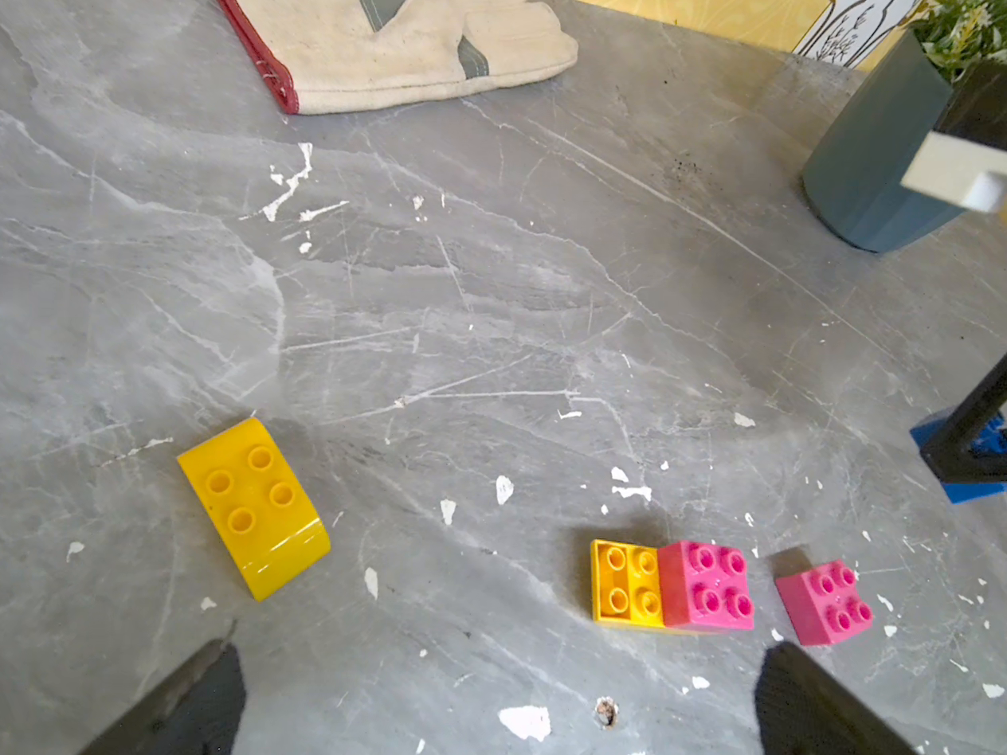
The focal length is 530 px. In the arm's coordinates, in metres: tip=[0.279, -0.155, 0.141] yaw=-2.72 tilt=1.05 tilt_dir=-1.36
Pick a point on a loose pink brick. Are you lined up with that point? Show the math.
Loose pink brick: pixel (824, 600)
Going straight down, the gripper lands at: (374, 693)
Error right in the picture ≈ 0.213 m
Error up in the picture ≈ 0.037 m
Picture right, in the arm's axes = (cos(yaw), sin(yaw)) = (cos(-2.72), sin(-2.72)) = (-0.912, -0.409)
Picture up, in the arm's axes = (-sin(yaw), cos(yaw)) = (0.409, -0.912)
Move = error right × picture right + error up × picture up = 0.213 × (-0.912, -0.409) + 0.037 × (0.409, -0.912) = (-0.179, -0.121) m
Target = tip + move = (0.279, -0.155) + (-0.179, -0.121) = (0.100, -0.276) m
Length of the move = √((-0.179)² + (-0.121)²) = 0.216 m
Lined up (within 0.02 m)? 0.216 ≥ 0.02, so no
